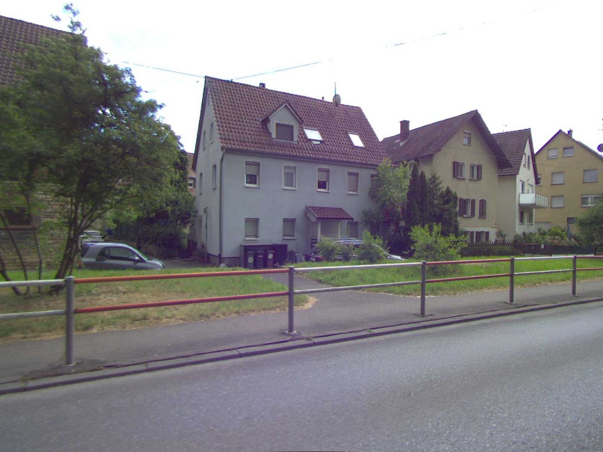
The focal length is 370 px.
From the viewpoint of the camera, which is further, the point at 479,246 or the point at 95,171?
the point at 479,246

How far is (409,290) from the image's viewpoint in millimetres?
8240

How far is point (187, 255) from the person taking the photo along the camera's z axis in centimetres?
2382

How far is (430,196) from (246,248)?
12.2m

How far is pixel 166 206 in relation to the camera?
7.64 m

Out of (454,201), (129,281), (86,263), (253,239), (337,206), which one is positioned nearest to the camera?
(129,281)

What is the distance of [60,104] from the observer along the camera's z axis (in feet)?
18.1

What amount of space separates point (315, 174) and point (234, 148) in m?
5.03

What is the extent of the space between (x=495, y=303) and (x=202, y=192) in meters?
19.3

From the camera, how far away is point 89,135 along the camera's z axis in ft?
18.1

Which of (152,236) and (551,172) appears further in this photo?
(551,172)

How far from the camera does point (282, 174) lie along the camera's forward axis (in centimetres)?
2100

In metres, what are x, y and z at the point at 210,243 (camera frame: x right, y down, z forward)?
(-5.17, 0.95, 21.35)

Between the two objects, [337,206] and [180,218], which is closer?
[337,206]

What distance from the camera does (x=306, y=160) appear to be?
847 inches

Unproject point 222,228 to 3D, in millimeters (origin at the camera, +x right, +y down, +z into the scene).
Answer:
(-4078, 121, 19375)

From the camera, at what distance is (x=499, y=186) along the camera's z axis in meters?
33.1

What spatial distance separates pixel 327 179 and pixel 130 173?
55.6ft

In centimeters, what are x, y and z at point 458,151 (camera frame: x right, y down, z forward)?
(1178, -535, 2737)

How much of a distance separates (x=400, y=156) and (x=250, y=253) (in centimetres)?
1453

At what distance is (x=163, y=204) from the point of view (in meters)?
7.66

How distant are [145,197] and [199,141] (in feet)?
59.7

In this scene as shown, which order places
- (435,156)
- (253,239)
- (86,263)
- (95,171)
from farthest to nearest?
(435,156), (253,239), (86,263), (95,171)
